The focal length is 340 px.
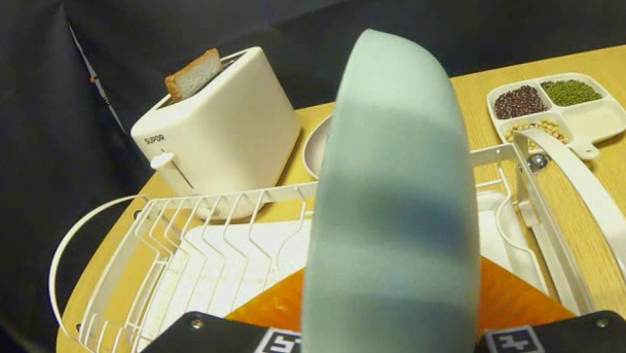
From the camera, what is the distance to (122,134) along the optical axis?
0.813m

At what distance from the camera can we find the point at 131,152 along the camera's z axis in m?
0.850

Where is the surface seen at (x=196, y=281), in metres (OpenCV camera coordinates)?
(-0.129, 0.130, 0.330)

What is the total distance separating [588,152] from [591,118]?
0.069m

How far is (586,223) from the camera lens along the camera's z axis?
201mm

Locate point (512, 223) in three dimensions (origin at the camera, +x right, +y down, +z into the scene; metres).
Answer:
(0.155, 0.050, 0.235)

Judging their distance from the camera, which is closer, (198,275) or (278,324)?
(278,324)

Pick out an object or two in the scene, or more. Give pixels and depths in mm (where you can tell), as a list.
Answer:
- pale blue-green plate [390,246]
- white wire dish rack [190,235]
- white toaster [222,133]: 339 mm

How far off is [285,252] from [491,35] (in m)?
0.524

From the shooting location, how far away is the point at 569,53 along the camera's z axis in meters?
0.459

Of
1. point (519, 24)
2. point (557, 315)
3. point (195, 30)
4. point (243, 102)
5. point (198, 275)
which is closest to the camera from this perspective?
point (557, 315)

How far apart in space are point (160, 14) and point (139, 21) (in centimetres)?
6.7

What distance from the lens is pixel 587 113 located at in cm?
27.0

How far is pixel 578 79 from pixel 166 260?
0.581 meters

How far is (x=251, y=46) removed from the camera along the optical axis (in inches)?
23.21

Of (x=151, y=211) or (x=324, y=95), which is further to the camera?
(x=324, y=95)

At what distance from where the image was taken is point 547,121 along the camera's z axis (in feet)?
0.959

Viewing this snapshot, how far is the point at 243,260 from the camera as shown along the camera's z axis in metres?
0.331
